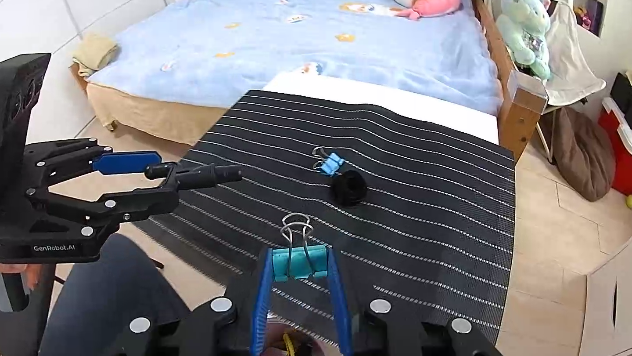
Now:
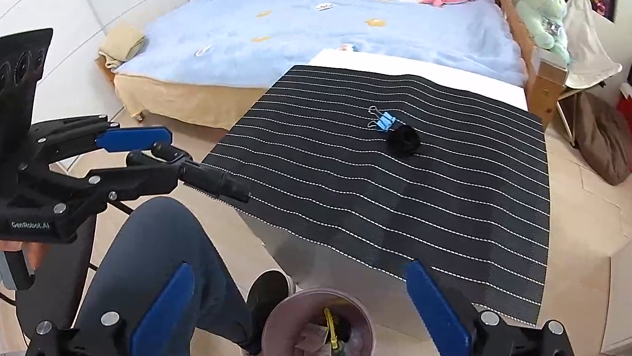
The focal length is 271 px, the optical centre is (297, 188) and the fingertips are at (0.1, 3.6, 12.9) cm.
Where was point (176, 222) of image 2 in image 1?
[130, 258]
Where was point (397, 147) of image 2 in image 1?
[341, 196]
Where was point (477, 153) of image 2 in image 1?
[433, 199]
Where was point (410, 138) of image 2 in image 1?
[355, 187]
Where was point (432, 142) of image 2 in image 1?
[382, 186]
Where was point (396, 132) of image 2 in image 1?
[342, 178]
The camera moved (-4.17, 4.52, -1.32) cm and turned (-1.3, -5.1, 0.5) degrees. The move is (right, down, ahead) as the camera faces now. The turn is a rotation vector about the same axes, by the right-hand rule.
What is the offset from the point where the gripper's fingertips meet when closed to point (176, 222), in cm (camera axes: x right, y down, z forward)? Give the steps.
Match in image 1: (130, 258)
Lens distortion: too large to triangulate
Depth by eye ≈ 31.6 cm
Right of the camera ≈ -15.3 cm
Down from the camera ≈ 4.3 cm
From the fingertips = (right, down, depth) − fingertips = (-15.3, 4.3, 31.6) − (0.1, 3.6, 12.9) = (-15.4, 0.7, 18.7) cm
Between the fingers? no
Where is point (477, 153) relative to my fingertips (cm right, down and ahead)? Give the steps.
Match in image 1: (433, 199)
Lens distortion: too large to triangulate
Depth by eye ≈ 25.9 cm
Right of the camera ≈ 20.7 cm
Down from the camera ≈ -4.0 cm
From the fingertips = (right, down, depth) − fingertips = (20.7, -4.0, 25.9) − (0.1, 3.6, 12.9) = (20.6, -7.6, 13.0) cm
Between the fingers? no
